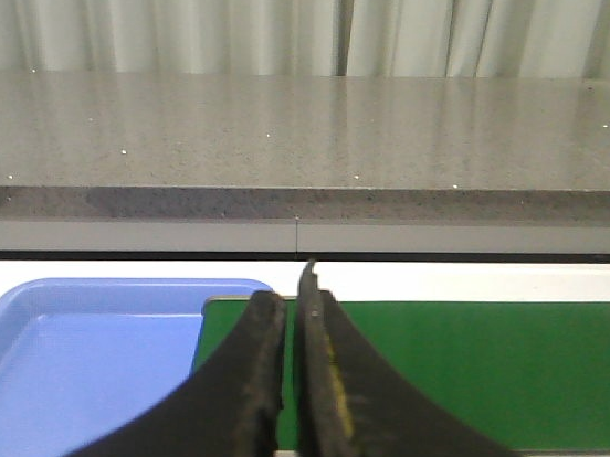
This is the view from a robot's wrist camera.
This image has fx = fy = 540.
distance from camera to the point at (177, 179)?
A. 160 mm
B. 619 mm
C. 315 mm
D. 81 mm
B.
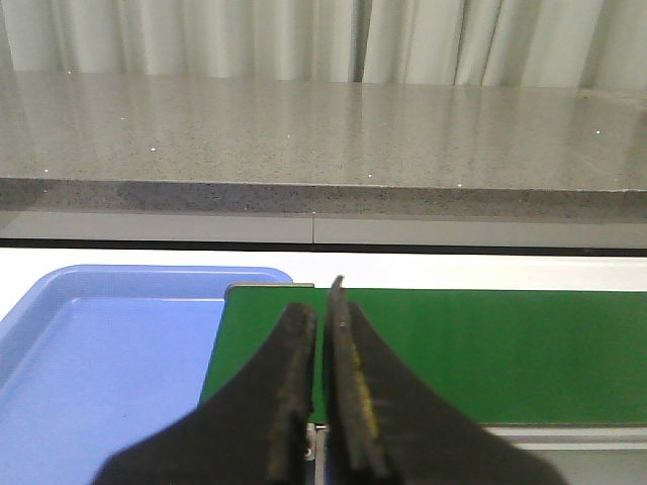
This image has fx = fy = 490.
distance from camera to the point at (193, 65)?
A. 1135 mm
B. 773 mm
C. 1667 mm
A.
